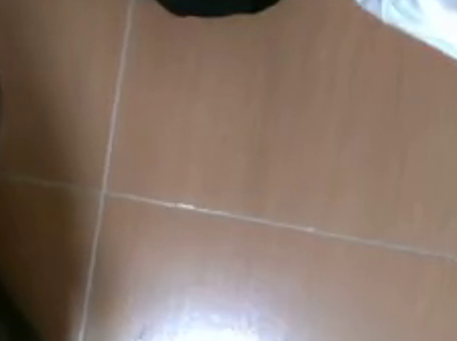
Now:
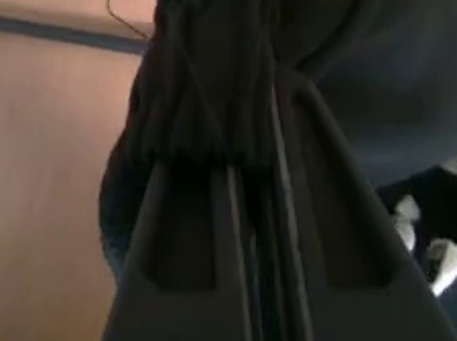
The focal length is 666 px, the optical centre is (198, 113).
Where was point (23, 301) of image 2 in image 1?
out of view
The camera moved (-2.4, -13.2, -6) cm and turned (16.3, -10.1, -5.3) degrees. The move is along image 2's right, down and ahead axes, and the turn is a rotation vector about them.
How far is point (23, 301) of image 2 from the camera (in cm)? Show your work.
Match in image 1: out of view, so can't triangulate
Estimated depth ≈ 82.2 cm
